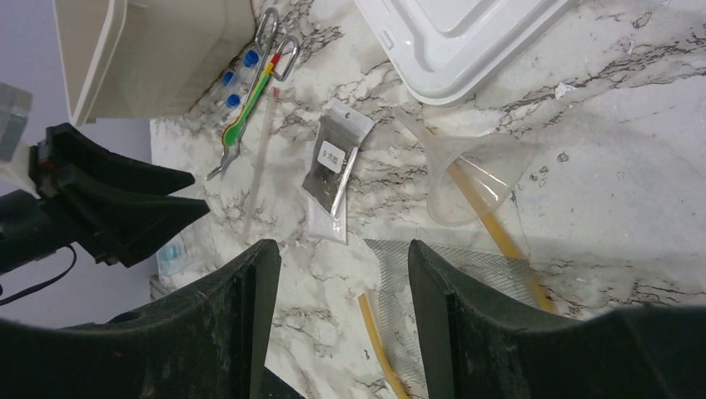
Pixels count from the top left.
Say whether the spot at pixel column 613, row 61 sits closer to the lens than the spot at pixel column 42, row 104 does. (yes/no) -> Yes
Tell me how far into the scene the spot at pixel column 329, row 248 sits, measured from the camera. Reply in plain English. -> Somewhere near 0.349m.
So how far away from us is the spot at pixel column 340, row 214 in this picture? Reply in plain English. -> 0.332m, roughly.
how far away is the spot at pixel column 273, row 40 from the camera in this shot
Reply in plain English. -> About 0.385m.
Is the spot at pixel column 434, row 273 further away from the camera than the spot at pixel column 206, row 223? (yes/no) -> No
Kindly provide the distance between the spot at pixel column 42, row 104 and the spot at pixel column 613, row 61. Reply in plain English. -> Somewhere around 0.816m.
